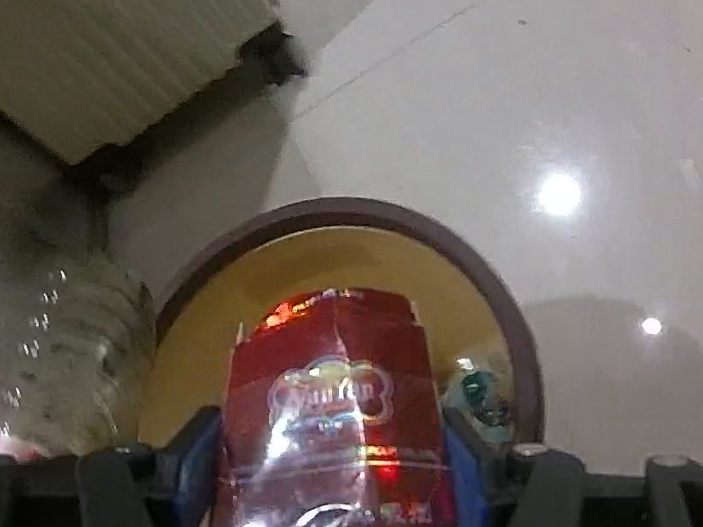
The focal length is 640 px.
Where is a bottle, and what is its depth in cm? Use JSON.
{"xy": [64, 364], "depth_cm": 21.8}
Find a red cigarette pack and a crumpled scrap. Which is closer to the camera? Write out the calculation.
Red cigarette pack: at (335, 442), depth ≈ 11.7 cm
Crumpled scrap: at (482, 390), depth ≈ 48.2 cm
Compare the depths: 11.7 < 48.2
Closer to the camera: red cigarette pack
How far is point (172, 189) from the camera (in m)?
0.829
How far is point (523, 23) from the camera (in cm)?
69.6
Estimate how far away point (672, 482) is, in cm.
8.1
